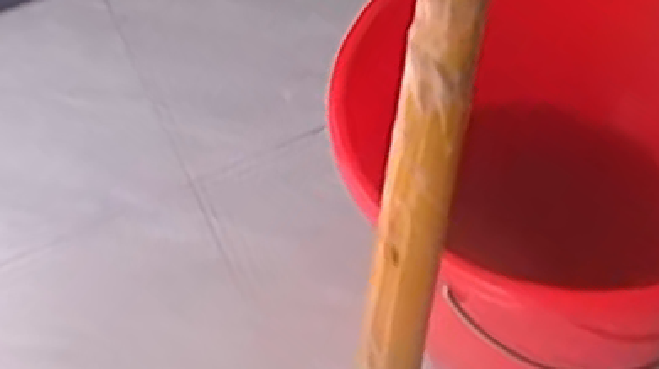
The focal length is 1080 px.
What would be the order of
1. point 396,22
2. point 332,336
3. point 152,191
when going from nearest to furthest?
point 396,22, point 332,336, point 152,191

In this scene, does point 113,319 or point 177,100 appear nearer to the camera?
point 113,319

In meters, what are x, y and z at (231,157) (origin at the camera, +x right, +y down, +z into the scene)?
(-0.111, -0.031, 1.252)

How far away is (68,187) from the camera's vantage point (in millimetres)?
1226

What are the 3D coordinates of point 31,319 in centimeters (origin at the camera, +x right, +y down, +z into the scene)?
(-30.8, 13.9, 116.0)

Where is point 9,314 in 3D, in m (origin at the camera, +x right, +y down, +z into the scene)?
(-0.330, 0.133, 1.161)

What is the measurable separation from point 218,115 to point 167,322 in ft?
0.866

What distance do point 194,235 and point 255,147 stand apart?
0.127 metres

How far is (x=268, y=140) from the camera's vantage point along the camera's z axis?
126.1 cm

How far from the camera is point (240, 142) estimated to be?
1.262 m

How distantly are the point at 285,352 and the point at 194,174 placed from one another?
0.846 feet

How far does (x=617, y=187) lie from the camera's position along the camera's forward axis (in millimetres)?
903

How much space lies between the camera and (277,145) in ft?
4.114

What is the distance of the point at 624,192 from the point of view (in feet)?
2.960

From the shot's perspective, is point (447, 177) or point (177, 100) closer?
point (447, 177)

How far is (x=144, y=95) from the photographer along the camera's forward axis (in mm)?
1287

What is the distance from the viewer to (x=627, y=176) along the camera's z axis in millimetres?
903

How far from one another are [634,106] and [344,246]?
370 millimetres

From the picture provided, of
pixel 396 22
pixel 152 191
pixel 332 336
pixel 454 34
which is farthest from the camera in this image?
pixel 152 191

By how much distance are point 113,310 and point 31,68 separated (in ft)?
1.049

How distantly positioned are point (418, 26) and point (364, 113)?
1.377ft

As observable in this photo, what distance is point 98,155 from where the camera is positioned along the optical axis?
1.248 metres

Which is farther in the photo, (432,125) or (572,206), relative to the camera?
(572,206)
